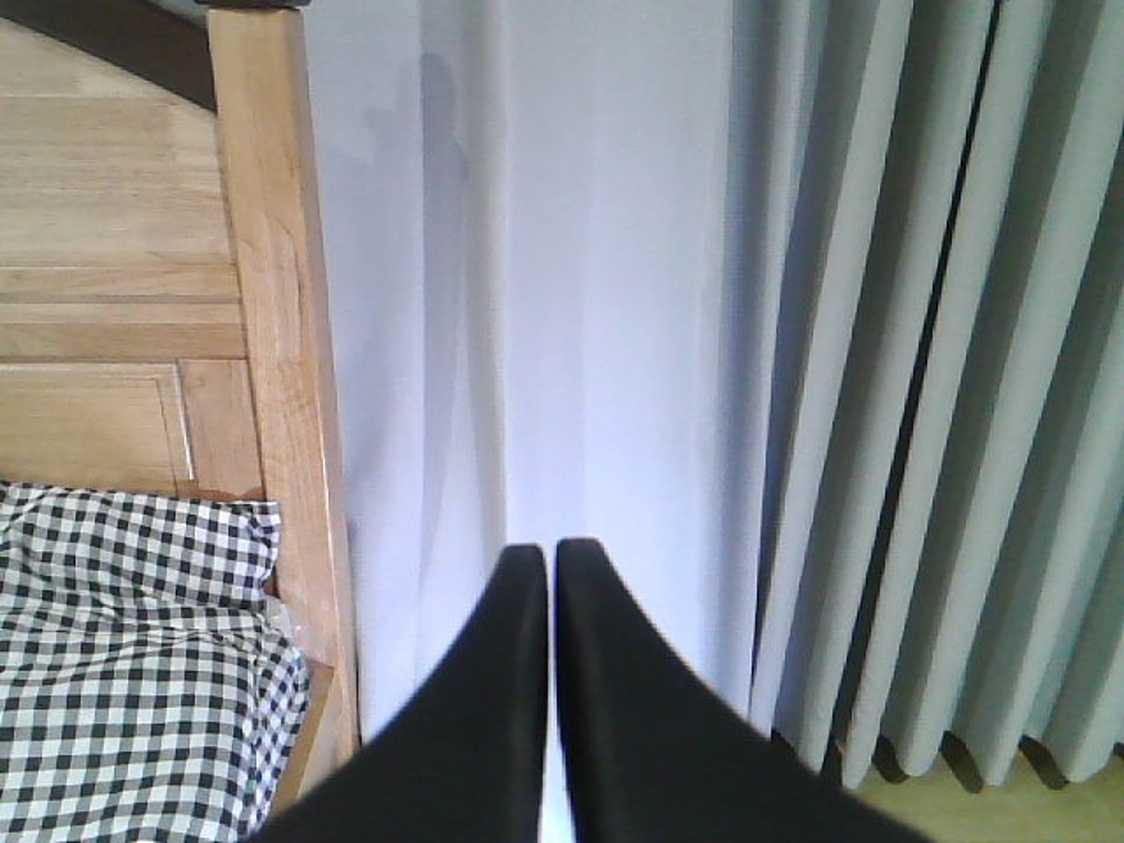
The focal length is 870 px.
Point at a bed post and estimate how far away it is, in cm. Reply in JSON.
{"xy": [255, 43], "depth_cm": 68.3}
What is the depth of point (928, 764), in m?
1.29
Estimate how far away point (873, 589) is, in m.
1.16
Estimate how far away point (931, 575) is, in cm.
117.4
